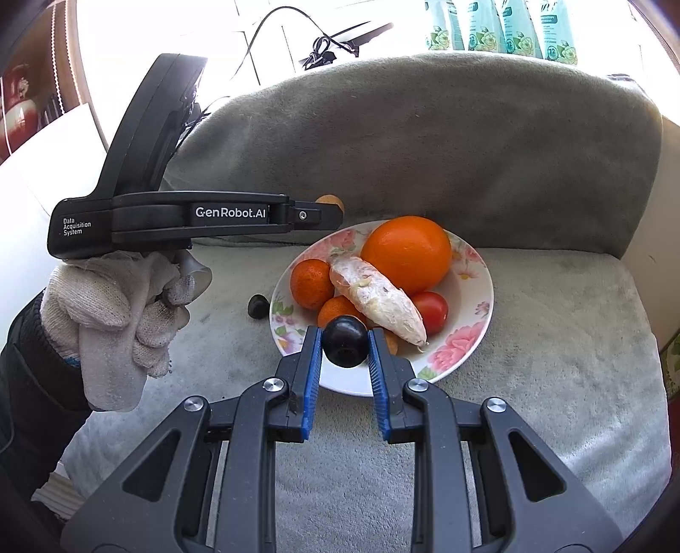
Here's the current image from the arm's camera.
Operator: Camera-to-spot at pixel (196, 335) range?
Robot: 0.247 meters
Operator: Which is closest to the camera between the spot at pixel (230, 241) and the spot at pixel (403, 479)?
Robot: the spot at pixel (403, 479)
Operator: Of the spot at pixel (359, 347) and the spot at pixel (479, 314), which lies nearer to the camera?
Robot: the spot at pixel (359, 347)
Operator: Farther one, the spot at pixel (435, 367) or the spot at pixel (539, 277)?
Robot: the spot at pixel (539, 277)
Operator: Give an estimate of the distance between the spot at pixel (359, 347) and the spot at pixel (435, 367).
Robot: 0.067 meters
